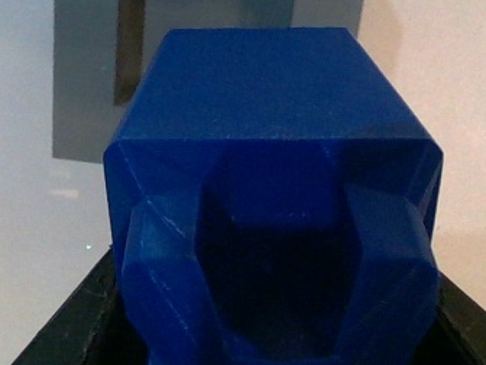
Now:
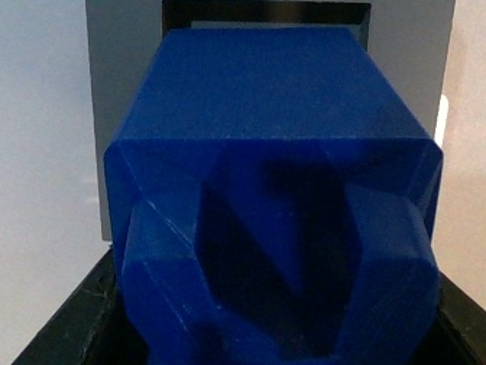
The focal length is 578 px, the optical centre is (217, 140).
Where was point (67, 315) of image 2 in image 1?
on the gripper
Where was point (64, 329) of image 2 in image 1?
on the gripper
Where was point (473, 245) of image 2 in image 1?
hidden
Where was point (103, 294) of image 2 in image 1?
on the gripper
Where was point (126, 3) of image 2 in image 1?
out of view
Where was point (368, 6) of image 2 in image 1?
out of view
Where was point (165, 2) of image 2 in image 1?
out of view
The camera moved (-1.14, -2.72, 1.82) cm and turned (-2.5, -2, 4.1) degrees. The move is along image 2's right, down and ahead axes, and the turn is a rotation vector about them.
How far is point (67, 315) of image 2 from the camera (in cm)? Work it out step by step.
Same point in image 1: it moves with the camera, so can't triangulate
Estimated depth ~ 7.8 cm
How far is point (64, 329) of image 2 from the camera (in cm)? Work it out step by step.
Same point in image 1: it moves with the camera, so can't triangulate
Estimated depth ~ 7.5 cm
